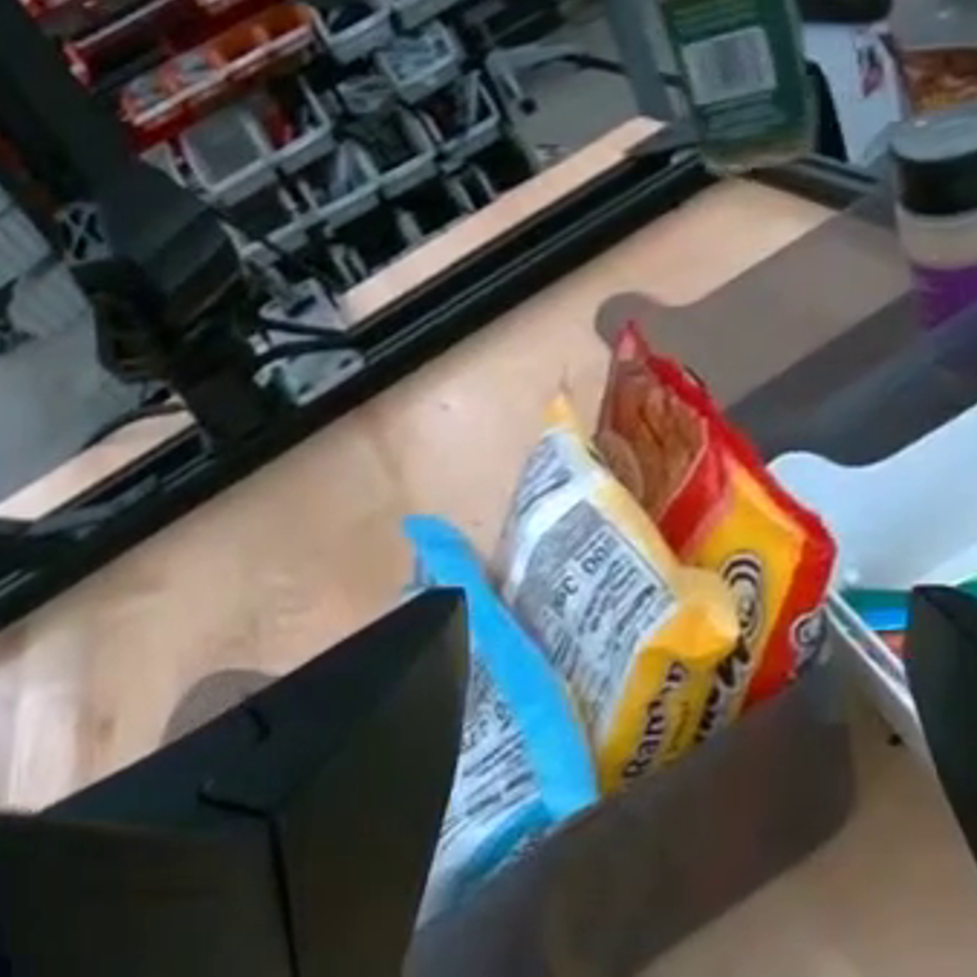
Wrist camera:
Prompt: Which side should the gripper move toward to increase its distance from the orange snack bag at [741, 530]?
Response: left

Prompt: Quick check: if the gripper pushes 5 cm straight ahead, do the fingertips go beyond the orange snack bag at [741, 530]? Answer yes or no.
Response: no

